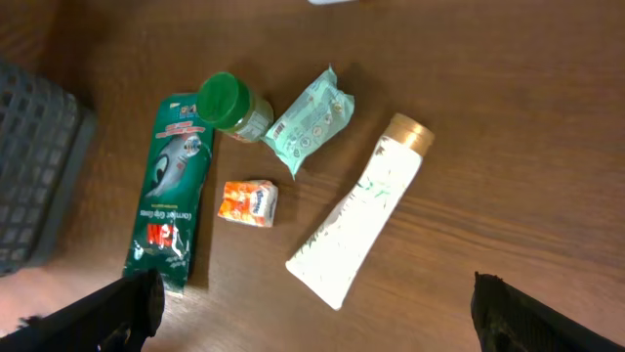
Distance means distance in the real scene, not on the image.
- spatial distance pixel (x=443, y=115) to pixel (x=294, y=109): 18 cm.
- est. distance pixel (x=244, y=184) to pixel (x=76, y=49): 64 cm.
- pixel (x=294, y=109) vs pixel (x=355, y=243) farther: Pixel (x=294, y=109).
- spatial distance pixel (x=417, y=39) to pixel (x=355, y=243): 26 cm.
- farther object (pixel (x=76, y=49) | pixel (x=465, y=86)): Pixel (x=76, y=49).
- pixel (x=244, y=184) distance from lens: 41 cm.
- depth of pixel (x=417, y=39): 39 cm.
